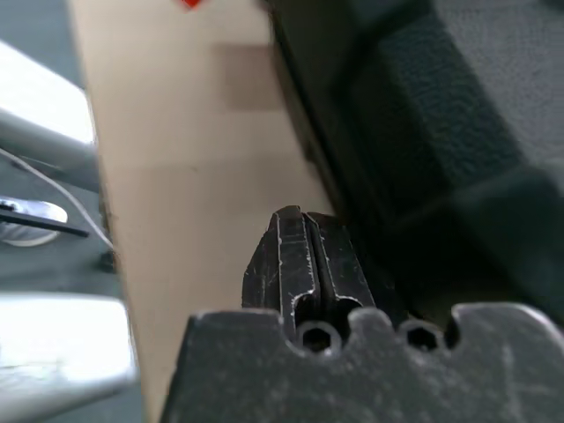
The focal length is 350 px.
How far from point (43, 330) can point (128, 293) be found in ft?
0.599

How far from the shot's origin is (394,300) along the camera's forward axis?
0.064m

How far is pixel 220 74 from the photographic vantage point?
131 millimetres

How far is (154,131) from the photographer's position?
12.3cm

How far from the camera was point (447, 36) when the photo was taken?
6.3 cm

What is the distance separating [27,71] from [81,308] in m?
0.202

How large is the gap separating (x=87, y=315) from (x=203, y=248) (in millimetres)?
214

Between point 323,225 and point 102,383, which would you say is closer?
point 323,225

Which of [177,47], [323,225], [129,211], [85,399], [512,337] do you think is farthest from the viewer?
[85,399]

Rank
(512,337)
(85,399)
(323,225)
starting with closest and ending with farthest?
(512,337), (323,225), (85,399)

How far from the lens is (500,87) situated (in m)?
0.061

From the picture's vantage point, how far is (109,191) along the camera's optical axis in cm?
11.5

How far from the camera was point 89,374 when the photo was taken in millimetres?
249

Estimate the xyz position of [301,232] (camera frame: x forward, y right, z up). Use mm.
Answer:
(77, 5, -5)

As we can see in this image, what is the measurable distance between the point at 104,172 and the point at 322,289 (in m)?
0.091

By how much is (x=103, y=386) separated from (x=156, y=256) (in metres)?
0.213

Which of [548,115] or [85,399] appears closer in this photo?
[548,115]

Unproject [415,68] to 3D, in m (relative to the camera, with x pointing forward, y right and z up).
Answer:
(0.064, 0.025, 0.026)

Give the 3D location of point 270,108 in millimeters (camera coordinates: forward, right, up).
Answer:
(127, -4, 36)

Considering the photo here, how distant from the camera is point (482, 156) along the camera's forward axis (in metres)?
0.061

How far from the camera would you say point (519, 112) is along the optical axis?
61mm

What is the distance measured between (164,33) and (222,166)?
6.5 centimetres

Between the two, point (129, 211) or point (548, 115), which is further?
point (129, 211)
